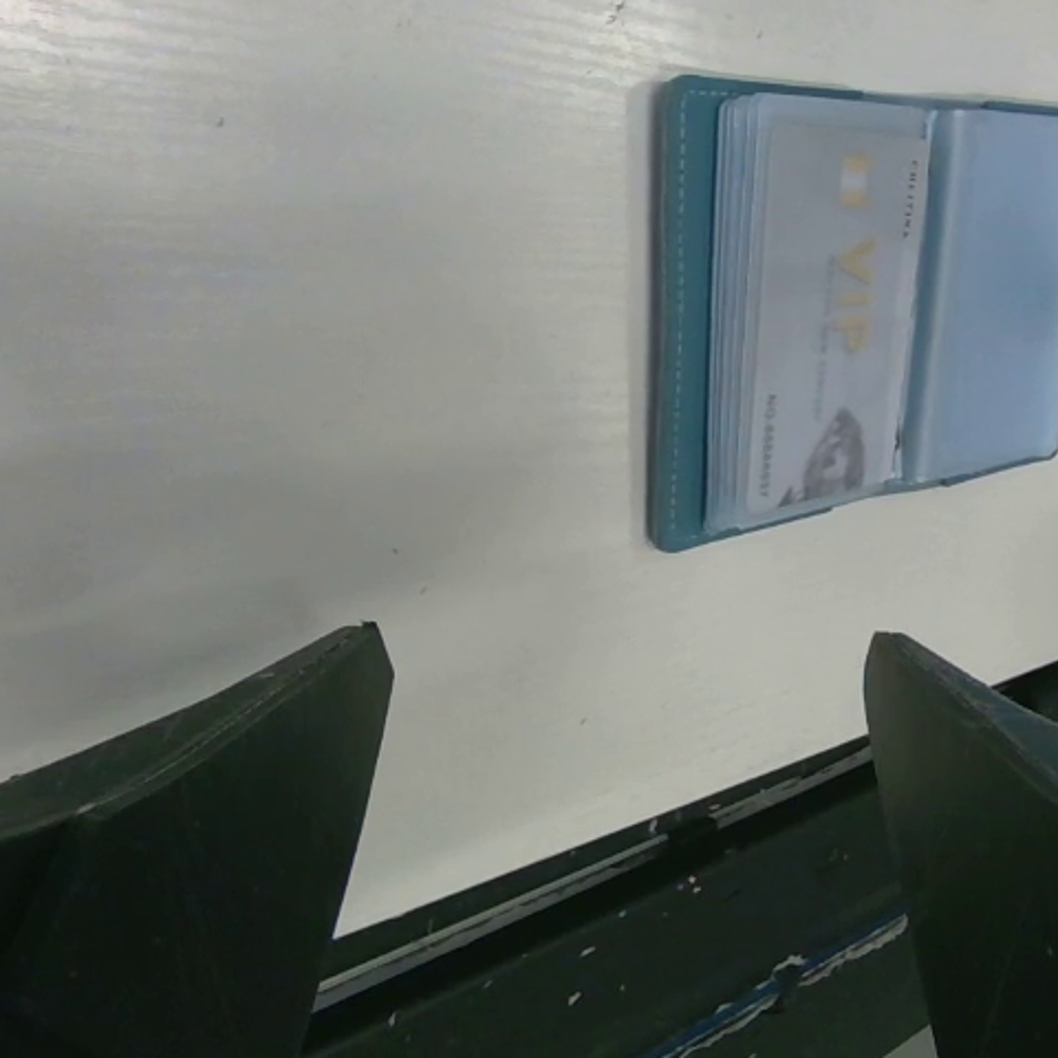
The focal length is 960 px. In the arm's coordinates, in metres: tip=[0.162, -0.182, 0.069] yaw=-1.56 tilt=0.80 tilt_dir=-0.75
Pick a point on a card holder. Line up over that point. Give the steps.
Card holder: pixel (1012, 281)
Spot straight below the gripper: (458, 533)
Gap right in the picture ~ 0.162 m
Gap up in the picture ~ 0.045 m
Picture right, in the arm's axes = (cos(yaw), sin(yaw)) = (cos(-1.56), sin(-1.56)) = (0.011, -1.000)
Picture up, in the arm's axes = (-sin(yaw), cos(yaw)) = (1.000, 0.011)
Move = gap right * picture right + gap up * picture up = 0.162 * (0.011, -1.000) + 0.045 * (1.000, 0.011) = (0.047, -0.162) m
Goal = tip + move = (0.162, -0.182) + (0.047, -0.162) = (0.209, -0.344) m
Length of the move = sqrt(0.047**2 + (-0.162)**2) = 0.169 m
Already lined up (within 0.02 m)? 0.169 >= 0.02, so no
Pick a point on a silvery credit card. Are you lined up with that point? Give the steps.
Silvery credit card: pixel (843, 192)
Spot straight below the gripper: (458, 533)
Gap right in the picture ~ 0.093 m
Gap up in the picture ~ 0.068 m
Picture right, in the arm's axes = (cos(yaw), sin(yaw)) = (cos(-1.56), sin(-1.56)) = (0.011, -1.000)
Picture up, in the arm's axes = (-sin(yaw), cos(yaw)) = (1.000, 0.011)
Move = gap right * picture right + gap up * picture up = 0.093 * (0.011, -1.000) + 0.068 * (1.000, 0.011) = (0.069, -0.092) m
Goal = tip + move = (0.162, -0.182) + (0.069, -0.092) = (0.231, -0.274) m
Length of the move = sqrt(0.069**2 + (-0.092)**2) = 0.115 m
Lined up (within 0.02 m)? 0.115 >= 0.02, so no
